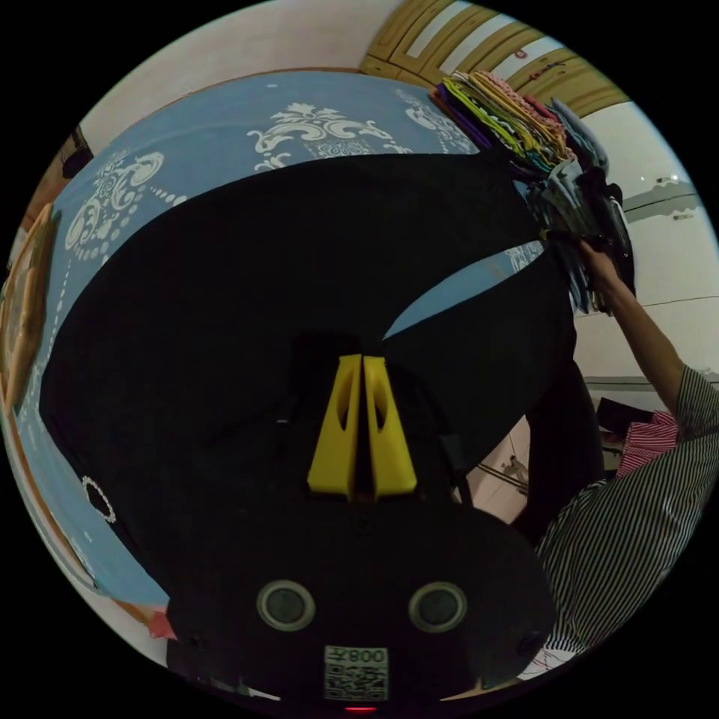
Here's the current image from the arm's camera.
I need the actual distance from the surface at (195, 355) to the surface at (530, 365), not the on-screen one. Answer: 49.1 cm
Note to self: check how much farther the surface at (481, 375) is from the camera than the surface at (245, 333). Answer: 10.0 cm
How far does the camera sit from the surface at (195, 355)? Answer: 15.6 cm
So how far away from us is the surface at (469, 313) in this picture? Answer: 26.7 cm
depth from camera for the surface at (198, 300) Answer: 16.1 cm
Judging from the image, how far is the surface at (245, 333) from the surface at (198, 300)? Answer: 6.2 cm
